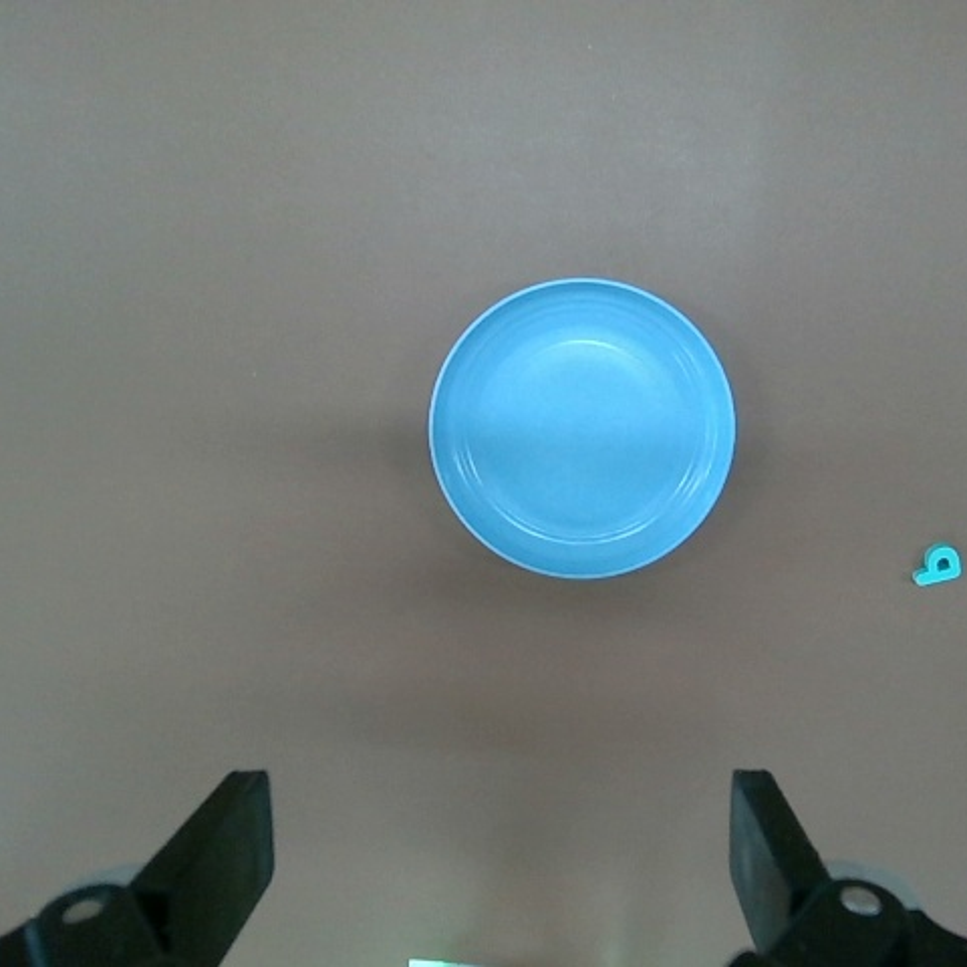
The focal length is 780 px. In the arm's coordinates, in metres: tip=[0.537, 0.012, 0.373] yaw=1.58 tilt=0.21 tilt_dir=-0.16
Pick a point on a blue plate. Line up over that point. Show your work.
Blue plate: at (583, 407)
Where the gripper would land: (555, 424)
Error right in the picture ≈ 0.019 m
Error up in the picture ≈ 0.010 m
Picture right, in the arm's axes = (cos(yaw), sin(yaw)) = (cos(1.58), sin(1.58)) = (-0.009, 1.000)
Picture up, in the arm's axes = (-sin(yaw), cos(yaw)) = (-1.000, -0.009)
Move = error right × picture right + error up × picture up = 0.019 × (-0.009, 1.000) + 0.010 × (-1.000, -0.009) = (-0.010, 0.019) m
New position = tip + move = (0.537, 0.012) + (-0.010, 0.019) = (0.527, 0.031) m
Length of the move = √((-0.010)² + 0.019²) = 0.021 m
Already lined up (within 0.02 m)? 0.021 ≥ 0.02, so no
